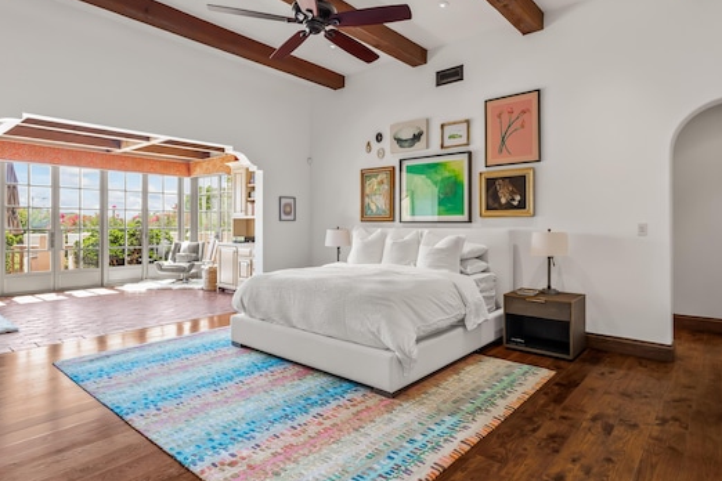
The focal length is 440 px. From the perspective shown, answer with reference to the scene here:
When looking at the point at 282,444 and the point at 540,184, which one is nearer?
the point at 282,444

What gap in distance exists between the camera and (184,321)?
5.34 m

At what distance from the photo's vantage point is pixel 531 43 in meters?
4.40

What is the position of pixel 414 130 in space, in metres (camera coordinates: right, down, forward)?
(0.66, -1.36, 5.36)

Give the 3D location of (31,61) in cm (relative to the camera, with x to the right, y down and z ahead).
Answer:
(-290, -159, 400)

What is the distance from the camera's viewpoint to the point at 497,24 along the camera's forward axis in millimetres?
4532

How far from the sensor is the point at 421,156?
5313mm

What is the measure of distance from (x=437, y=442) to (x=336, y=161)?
459 cm

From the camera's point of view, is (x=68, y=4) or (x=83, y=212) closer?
(x=68, y=4)

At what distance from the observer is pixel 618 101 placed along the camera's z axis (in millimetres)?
3875

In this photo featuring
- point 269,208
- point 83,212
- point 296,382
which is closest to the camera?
point 296,382

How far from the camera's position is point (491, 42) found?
15.4 ft

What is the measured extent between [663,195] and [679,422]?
1970 millimetres

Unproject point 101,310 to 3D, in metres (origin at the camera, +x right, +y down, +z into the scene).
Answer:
(-3.46, 0.93, 6.08)

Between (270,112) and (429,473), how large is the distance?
5098mm

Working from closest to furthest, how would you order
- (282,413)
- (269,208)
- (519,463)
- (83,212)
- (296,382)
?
(519,463) < (282,413) < (296,382) < (269,208) < (83,212)

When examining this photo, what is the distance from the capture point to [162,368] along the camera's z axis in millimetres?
3577

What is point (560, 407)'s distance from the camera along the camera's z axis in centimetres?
277

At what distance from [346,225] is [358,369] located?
130 inches

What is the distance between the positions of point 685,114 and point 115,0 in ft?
16.5

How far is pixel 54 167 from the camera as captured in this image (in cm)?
800

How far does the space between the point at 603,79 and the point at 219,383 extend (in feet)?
13.8
